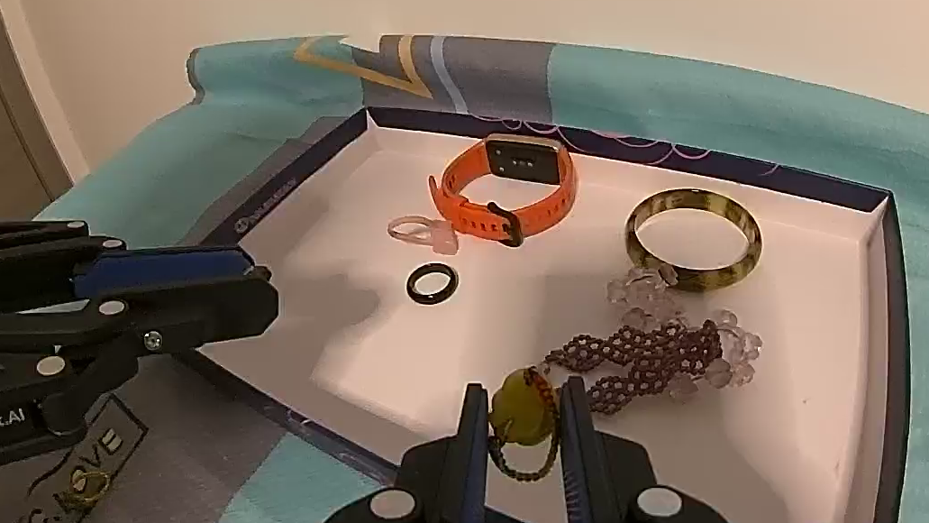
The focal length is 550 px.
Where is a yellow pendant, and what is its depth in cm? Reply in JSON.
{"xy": [523, 407], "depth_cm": 12.2}
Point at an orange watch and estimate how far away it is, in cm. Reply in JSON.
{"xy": [528, 159], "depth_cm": 27.9}
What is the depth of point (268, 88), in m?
0.46
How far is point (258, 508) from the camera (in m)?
0.17
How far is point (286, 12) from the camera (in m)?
0.43
